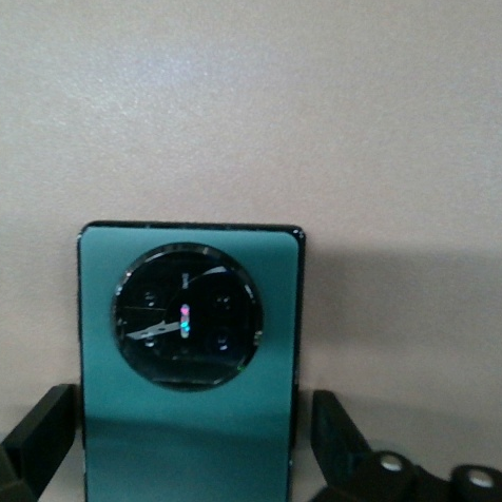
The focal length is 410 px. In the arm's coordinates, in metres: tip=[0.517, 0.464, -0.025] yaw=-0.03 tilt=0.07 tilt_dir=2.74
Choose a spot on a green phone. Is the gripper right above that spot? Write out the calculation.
Green phone: pixel (187, 365)
Spot straight below the gripper: (196, 399)
Gap right in the image ≈ 0.002 m
Gap up in the image ≈ 0.027 m
Image right, in the arm's axes = (cos(yaw), sin(yaw)) = (cos(-0.03), sin(-0.03)) = (1.000, -0.030)
Image up, in the arm's axes = (-sin(yaw), cos(yaw)) = (0.030, 1.000)
Move = gap right × image right + gap up × image up = 0.002 × (1.000, -0.030) + 0.027 × (0.030, 1.000) = (0.003, 0.027) m
New position = tip + move = (0.517, 0.464) + (0.003, 0.027) = (0.520, 0.491) m
Length of the move = √(0.003² + 0.027²) = 0.027 m
Lined up (within 0.02 m)? 0.027 ≥ 0.02, so no
